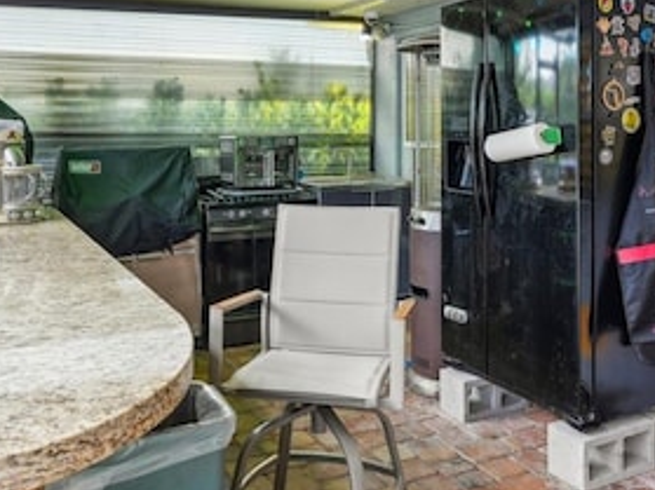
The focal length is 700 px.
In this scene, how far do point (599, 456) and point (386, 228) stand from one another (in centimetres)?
135

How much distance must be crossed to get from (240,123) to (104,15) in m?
1.30

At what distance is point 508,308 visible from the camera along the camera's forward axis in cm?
329

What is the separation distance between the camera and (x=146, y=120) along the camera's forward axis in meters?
5.27

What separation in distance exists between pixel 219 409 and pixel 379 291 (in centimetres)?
94

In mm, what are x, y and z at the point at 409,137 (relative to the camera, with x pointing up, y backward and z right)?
(873, -5463, 658)

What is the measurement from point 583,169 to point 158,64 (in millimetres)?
3529

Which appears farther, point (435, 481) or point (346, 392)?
point (435, 481)

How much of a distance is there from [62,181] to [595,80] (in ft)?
11.2

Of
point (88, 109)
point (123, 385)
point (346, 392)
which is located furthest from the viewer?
point (88, 109)

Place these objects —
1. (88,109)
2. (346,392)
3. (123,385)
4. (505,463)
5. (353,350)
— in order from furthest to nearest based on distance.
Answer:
(88,109), (505,463), (353,350), (346,392), (123,385)

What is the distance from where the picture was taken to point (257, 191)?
202 inches

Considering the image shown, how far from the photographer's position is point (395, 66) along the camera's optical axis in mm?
5610

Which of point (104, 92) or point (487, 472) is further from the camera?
point (104, 92)

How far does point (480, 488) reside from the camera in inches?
117

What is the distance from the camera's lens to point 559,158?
2887mm

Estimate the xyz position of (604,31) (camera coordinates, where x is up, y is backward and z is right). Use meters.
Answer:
(0.88, -2.73, 1.14)

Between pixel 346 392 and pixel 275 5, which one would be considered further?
pixel 275 5

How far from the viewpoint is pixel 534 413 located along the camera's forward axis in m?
3.69

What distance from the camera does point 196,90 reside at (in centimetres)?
535

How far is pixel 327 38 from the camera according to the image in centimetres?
567

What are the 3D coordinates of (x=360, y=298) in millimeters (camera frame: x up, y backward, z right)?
(-189, -2659, 126)

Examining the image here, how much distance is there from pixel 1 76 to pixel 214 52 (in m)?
1.53
